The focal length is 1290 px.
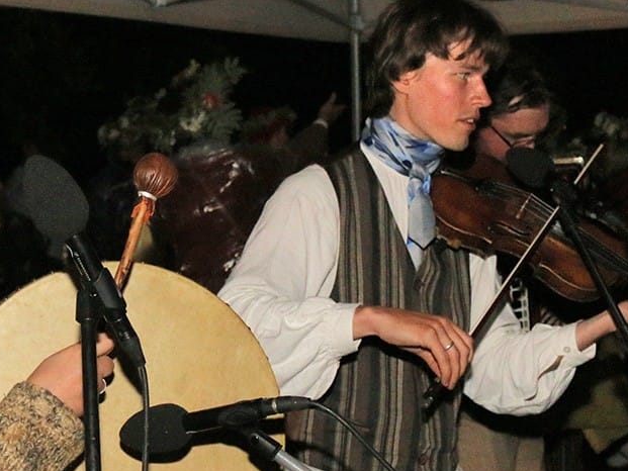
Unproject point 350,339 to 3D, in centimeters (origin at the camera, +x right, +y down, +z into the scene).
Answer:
(8, 23, 285)

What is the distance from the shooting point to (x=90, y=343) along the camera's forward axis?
1.92 meters

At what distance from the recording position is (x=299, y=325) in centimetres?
288

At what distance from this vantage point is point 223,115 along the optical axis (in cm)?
624

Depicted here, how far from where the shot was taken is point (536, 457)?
439cm

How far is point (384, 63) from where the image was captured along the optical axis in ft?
11.1

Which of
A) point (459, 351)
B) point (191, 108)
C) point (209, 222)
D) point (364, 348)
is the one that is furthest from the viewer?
point (191, 108)

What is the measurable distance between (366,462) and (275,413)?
1131 mm

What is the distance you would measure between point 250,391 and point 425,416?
2.56 ft

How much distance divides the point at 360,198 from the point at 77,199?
132 cm

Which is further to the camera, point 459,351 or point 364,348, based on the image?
point 364,348

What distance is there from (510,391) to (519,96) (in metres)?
1.44

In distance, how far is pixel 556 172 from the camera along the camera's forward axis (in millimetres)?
3089

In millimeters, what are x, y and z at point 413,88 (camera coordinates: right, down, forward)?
(252, -376, 3345)

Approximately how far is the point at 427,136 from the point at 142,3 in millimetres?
3448

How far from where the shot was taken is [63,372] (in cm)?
205

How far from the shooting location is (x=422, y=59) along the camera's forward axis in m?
3.32

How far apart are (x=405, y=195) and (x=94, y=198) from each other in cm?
344

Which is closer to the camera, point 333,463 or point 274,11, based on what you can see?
point 333,463

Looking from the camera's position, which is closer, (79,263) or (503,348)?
(79,263)

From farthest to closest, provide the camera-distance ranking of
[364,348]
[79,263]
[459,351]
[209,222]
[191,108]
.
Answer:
[191,108]
[209,222]
[364,348]
[459,351]
[79,263]

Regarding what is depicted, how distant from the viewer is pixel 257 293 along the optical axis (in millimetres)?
3002

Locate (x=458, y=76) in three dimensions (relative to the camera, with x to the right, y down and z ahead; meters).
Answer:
(0.37, -0.41, 3.35)
